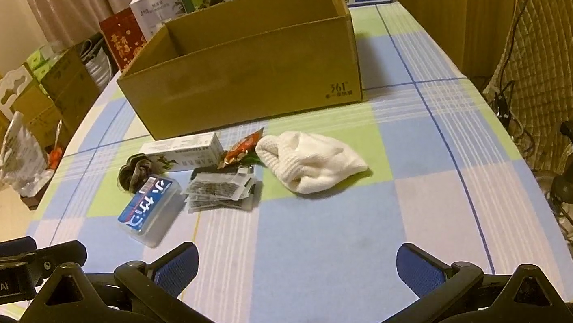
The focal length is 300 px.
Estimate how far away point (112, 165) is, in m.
0.460
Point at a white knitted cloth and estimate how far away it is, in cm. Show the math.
Position in the image: (312, 167)
Edges: (268, 168), (356, 151)
Size in the image = sqrt((356 - 268)**2 + (168 - 151)**2) = 90 px
Actual size ~ 9.9 cm
Depth = focal length * actual size / size in the image = 300 * 9.9 / 90 = 33.0 cm
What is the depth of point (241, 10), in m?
0.501
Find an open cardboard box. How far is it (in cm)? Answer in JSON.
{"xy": [250, 86], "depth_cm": 39.1}
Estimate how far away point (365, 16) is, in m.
0.612
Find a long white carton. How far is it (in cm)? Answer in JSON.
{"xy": [183, 151], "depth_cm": 37.8}
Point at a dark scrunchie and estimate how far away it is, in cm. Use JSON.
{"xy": [136, 170], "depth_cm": 34.9}
